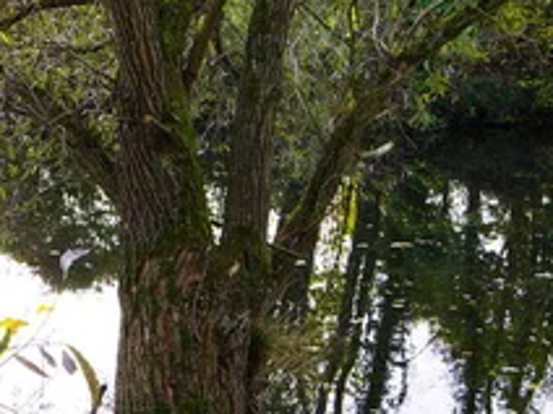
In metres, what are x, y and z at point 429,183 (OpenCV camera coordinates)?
(2.48, -0.39, 19.16)

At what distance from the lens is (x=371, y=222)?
1628 cm

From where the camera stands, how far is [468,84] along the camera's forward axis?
22.5 meters

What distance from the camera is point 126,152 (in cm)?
555

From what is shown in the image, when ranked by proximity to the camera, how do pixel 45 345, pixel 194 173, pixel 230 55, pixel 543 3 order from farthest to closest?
1. pixel 543 3
2. pixel 230 55
3. pixel 194 173
4. pixel 45 345

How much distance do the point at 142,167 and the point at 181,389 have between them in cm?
118

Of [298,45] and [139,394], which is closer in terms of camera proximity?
[139,394]

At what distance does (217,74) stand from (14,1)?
3.18 metres

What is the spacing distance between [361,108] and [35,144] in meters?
2.59

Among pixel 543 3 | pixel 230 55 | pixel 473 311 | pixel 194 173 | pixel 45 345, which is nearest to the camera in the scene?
pixel 45 345

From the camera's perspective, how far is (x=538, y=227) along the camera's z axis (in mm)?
15996

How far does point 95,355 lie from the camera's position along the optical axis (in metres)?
9.45

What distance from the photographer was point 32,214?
13.5m

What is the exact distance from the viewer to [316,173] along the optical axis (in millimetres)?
6694

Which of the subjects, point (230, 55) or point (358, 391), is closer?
point (230, 55)

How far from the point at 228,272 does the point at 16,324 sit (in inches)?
143

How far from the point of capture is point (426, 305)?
1231 cm

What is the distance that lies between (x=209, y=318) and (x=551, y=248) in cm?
974

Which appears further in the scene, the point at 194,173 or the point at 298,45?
the point at 298,45

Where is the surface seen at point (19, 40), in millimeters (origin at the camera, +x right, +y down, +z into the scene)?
(-1529, -1004, 6441)

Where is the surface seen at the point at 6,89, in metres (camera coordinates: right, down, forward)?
(-1.51, -0.66, 6.05)

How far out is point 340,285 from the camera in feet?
42.5

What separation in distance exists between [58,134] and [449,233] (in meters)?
10.3
